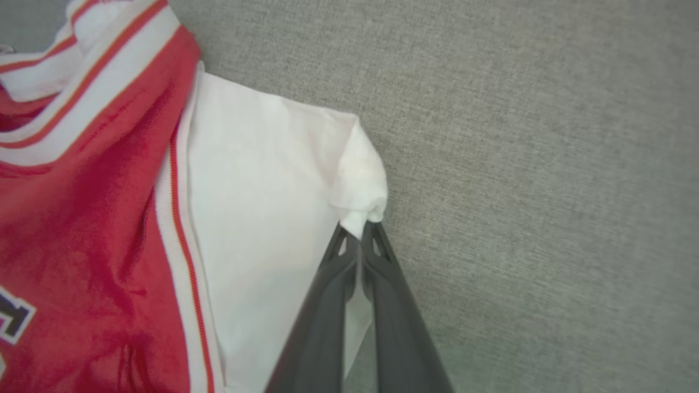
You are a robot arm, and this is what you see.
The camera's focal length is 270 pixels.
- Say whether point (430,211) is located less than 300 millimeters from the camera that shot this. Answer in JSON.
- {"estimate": true}
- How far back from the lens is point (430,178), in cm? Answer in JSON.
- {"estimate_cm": 11.1}
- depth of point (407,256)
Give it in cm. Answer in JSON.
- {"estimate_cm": 11.1}
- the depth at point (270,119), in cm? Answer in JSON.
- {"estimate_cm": 11.7}
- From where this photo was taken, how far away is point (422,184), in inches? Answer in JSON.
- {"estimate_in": 4.4}
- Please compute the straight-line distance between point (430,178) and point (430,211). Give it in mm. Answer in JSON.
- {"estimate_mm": 14}
